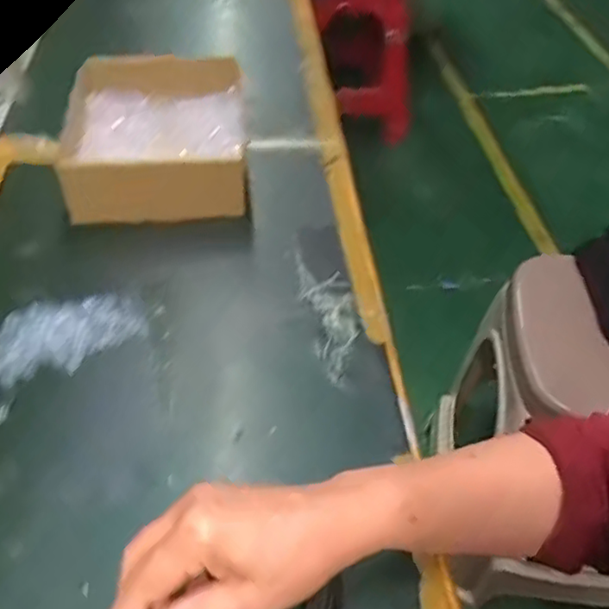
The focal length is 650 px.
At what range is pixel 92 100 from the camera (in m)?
0.743

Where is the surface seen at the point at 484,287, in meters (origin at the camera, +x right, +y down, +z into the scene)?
(0.427, -0.040, 1.537)

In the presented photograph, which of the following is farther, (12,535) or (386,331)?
(386,331)

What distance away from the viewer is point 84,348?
51.7cm

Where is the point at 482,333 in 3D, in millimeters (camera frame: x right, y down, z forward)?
(330, 54, 1200)

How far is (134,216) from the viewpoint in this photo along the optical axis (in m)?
0.641

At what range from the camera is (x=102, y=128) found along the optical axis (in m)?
0.733

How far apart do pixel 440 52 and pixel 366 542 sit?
2143 millimetres

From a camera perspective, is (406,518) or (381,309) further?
(381,309)

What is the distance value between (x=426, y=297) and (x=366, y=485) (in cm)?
135.9

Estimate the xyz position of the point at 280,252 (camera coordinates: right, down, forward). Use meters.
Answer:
(-0.022, -0.049, 0.610)

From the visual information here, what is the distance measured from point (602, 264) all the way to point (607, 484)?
57.4cm

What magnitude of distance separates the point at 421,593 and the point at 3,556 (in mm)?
267

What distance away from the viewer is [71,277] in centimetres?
57.9

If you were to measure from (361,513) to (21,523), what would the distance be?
9.38 inches

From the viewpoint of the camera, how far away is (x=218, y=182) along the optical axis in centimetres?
61.9

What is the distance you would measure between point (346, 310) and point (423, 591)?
0.243 metres

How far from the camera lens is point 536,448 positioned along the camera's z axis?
0.394 m

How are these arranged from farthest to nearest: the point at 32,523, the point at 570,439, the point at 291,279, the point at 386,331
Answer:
the point at 291,279 → the point at 386,331 → the point at 32,523 → the point at 570,439

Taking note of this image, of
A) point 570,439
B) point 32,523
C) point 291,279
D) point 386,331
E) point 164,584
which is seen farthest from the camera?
point 291,279

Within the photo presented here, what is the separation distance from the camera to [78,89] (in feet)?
2.267

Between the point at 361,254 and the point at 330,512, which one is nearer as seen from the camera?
the point at 330,512

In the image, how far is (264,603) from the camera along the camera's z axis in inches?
12.64
